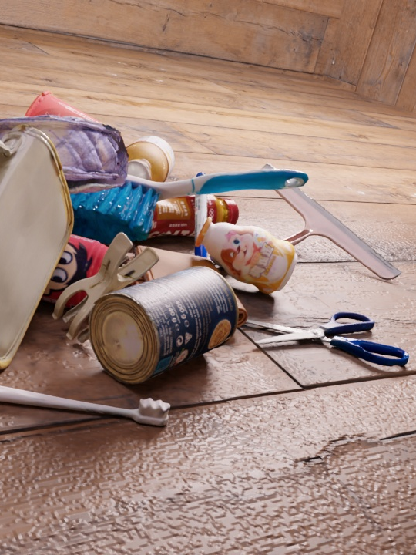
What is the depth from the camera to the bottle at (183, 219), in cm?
88.3
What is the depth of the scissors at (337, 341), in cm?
70.4
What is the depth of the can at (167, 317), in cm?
58.5
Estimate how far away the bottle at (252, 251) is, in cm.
77.7
